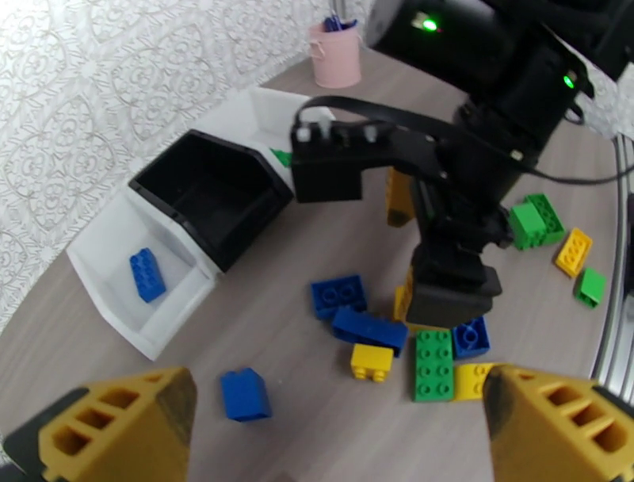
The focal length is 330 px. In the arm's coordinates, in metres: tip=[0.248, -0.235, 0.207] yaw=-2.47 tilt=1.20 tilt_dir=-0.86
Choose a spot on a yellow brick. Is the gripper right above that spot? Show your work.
Yellow brick: pixel (371, 362)
Where the gripper would land: (359, 440)
Offset right in the image: about 0.012 m
Offset up in the image: about 0.063 m
Image right, in the arm's axes = (cos(yaw), sin(yaw)) = (cos(-2.47), sin(-2.47)) = (-0.783, -0.622)
Image up, in the arm's axes = (-sin(yaw), cos(yaw)) = (0.622, -0.783)
Move = offset right * image right + offset up * image up = 0.012 * (-0.783, -0.622) + 0.063 * (0.622, -0.783) = (0.030, -0.057) m
Goal = tip + move = (0.248, -0.235) + (0.030, -0.057) = (0.278, -0.292) m
Length of the move = sqrt(0.030^2 + (-0.057)^2) = 0.064 m
Lined up (within 0.02 m)? 0.064 >= 0.02, so no
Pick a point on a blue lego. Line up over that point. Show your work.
Blue lego: pixel (148, 280)
Where the gripper would land: (359, 440)
Offset right in the image: about -0.232 m
Offset up in the image: about 0.154 m
Image right, in the arm's axes = (cos(yaw), sin(yaw)) = (cos(-2.47), sin(-2.47)) = (-0.783, -0.622)
Image up, in the arm's axes = (-sin(yaw), cos(yaw)) = (0.622, -0.783)
Move = offset right * image right + offset up * image up = -0.232 * (-0.783, -0.622) + 0.154 * (0.622, -0.783) = (0.277, 0.024) m
Goal = tip + move = (0.248, -0.235) + (0.277, 0.024) = (0.525, -0.211) m
Length of the move = sqrt(0.277^2 + 0.024^2) = 0.278 m
Already lined up (within 0.02 m)? 0.278 >= 0.02, so no
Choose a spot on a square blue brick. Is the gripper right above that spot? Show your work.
Square blue brick: pixel (470, 335)
Where the gripper would land: (359, 440)
Offset right in the image: about 0.104 m
Offset up in the image: about 0.082 m
Image right, in the arm's axes = (cos(yaw), sin(yaw)) = (cos(-2.47), sin(-2.47)) = (-0.783, -0.622)
Image up, in the arm's axes = (-sin(yaw), cos(yaw)) = (0.622, -0.783)
Move = offset right * image right + offset up * image up = 0.104 * (-0.783, -0.622) + 0.082 * (0.622, -0.783) = (-0.030, -0.129) m
Goal = tip + move = (0.248, -0.235) + (-0.030, -0.129) = (0.218, -0.364) m
Length of the move = sqrt((-0.030)^2 + (-0.129)^2) = 0.132 m
Lined up (within 0.02 m)? 0.132 >= 0.02, so no
